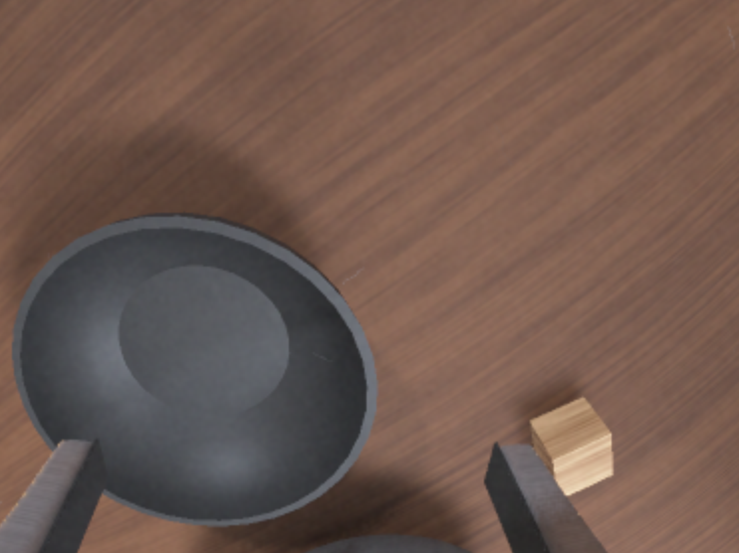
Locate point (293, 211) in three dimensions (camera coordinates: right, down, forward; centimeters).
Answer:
(-2.4, -2.0, 16.3)

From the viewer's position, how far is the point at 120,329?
0.166 m

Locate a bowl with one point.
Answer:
(196, 367)

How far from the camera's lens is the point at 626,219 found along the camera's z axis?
0.592 feet

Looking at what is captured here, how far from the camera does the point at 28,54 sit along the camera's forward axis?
0.429 feet

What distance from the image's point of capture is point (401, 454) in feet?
0.679

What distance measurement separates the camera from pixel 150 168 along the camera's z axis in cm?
15.1

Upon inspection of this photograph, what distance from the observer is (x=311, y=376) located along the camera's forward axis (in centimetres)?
17.6

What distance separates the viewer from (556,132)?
0.539 ft

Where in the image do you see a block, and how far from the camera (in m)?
(574, 444), 0.188 m

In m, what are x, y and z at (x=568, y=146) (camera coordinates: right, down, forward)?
(0.069, -0.043, 0.167)

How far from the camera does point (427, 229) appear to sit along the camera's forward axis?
171 millimetres
